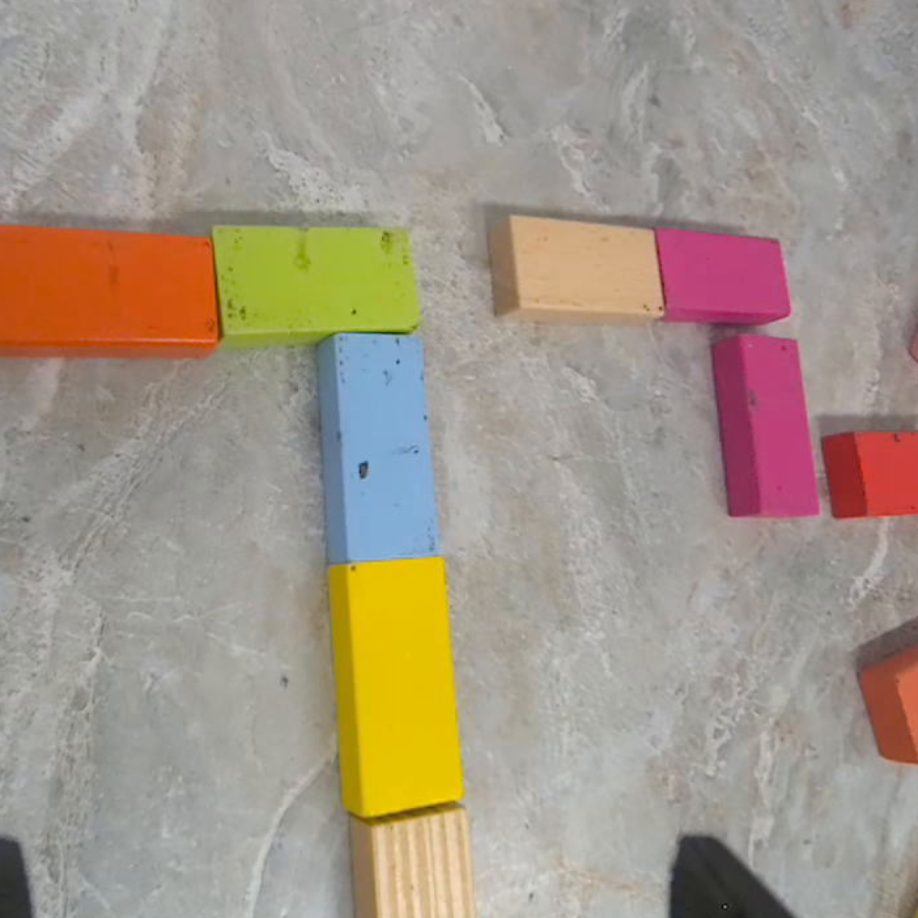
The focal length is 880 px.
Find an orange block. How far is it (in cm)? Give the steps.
Location: (71, 289)
Opposite edges: (95, 230), (95, 355)
Size in the image = 355 − 230 = 125 px
Real size ≈ 3.1 cm
Distance = focal length × real size ÷ size in the image = 880 × 3.1 ÷ 125 = 21.8 cm
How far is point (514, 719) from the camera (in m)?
0.264
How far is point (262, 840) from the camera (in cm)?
22.9
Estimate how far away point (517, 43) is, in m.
0.316
